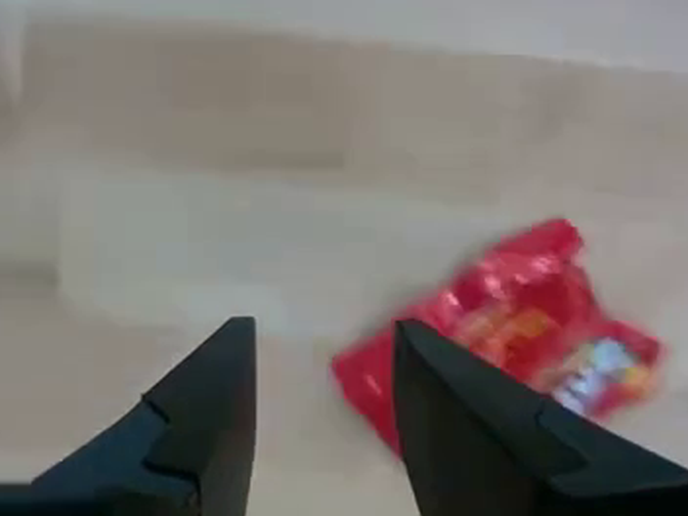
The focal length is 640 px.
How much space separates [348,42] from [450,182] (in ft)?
0.16

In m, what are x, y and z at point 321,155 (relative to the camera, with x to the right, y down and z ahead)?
(-0.007, -0.030, 0.183)

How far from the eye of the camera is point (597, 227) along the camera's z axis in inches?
7.57

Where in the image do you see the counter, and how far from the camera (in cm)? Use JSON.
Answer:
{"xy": [399, 114], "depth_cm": 18.3}

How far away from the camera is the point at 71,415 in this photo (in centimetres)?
18.8

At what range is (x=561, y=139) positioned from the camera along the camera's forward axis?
0.19m

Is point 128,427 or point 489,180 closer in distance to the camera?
point 128,427

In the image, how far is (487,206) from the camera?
0.620 ft

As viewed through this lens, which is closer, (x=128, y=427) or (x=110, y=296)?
(x=128, y=427)

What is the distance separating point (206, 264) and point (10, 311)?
2.40 inches

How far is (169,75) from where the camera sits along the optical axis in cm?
17.7

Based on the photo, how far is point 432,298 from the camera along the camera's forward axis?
0.19m

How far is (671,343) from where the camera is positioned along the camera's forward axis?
199 millimetres

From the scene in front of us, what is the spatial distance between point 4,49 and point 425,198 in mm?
128

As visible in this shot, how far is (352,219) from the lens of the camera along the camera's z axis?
0.19 m

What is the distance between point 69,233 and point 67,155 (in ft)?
0.07

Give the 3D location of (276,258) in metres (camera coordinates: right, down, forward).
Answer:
(-0.020, 0.000, 0.186)
